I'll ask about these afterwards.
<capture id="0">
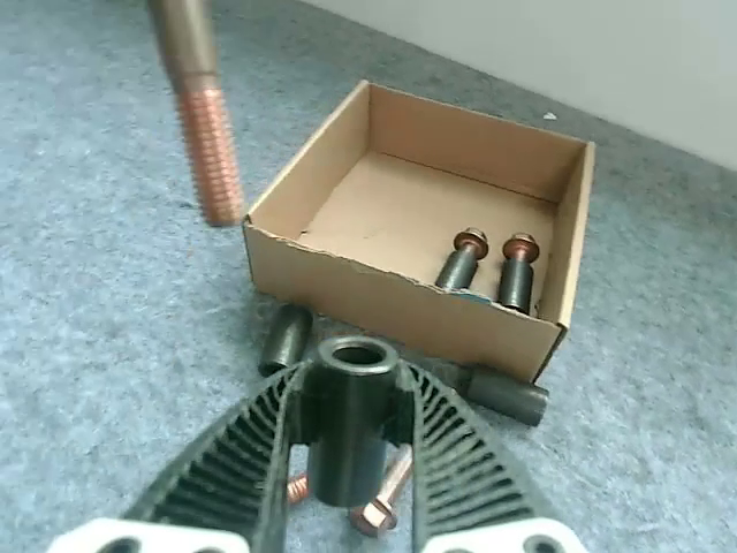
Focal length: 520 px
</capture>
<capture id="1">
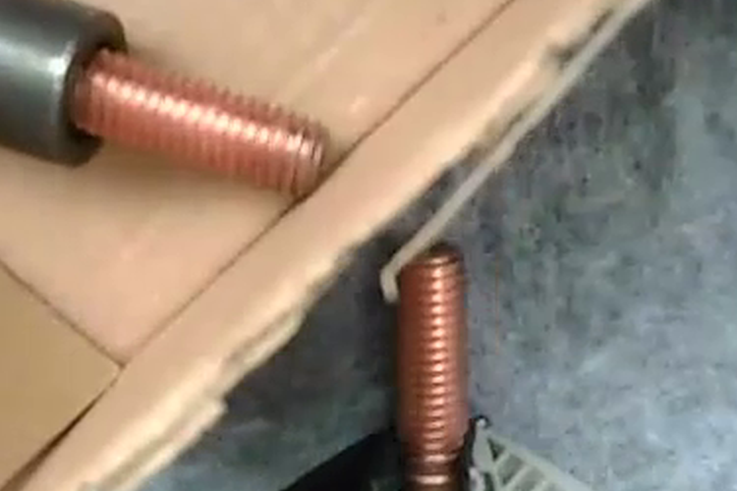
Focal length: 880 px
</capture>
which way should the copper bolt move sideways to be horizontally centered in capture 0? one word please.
right

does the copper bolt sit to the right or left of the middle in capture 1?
left

